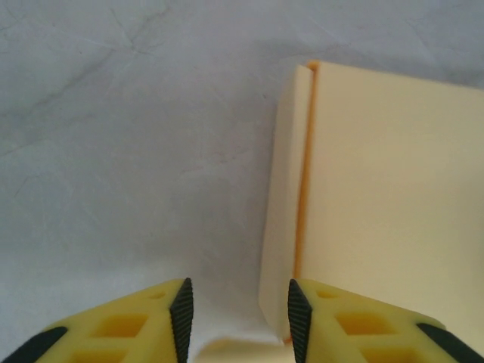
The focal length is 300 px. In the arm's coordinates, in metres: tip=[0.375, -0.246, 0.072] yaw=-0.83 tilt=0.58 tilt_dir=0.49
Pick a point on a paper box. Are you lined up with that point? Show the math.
Paper box: at (386, 189)
Spot straight below the gripper: (223, 266)
Offset right in the picture ≈ 0.061 m
Offset up in the picture ≈ 0.034 m
Picture right, in the arm's axes = (cos(yaw), sin(yaw)) = (cos(-0.83), sin(-0.83)) = (0.675, -0.738)
Picture up, in the arm's axes = (-sin(yaw), cos(yaw)) = (0.738, 0.675)
Move = offset right × picture right + offset up × picture up = 0.061 × (0.675, -0.738) + 0.034 × (0.738, 0.675) = (0.066, -0.022) m
Goal = tip + move = (0.375, -0.246) + (0.066, -0.022) = (0.441, -0.268) m
Length of the move = √(0.066² + (-0.022)²) = 0.070 m
Lined up (within 0.02 m)? 0.070 ≥ 0.02, so no
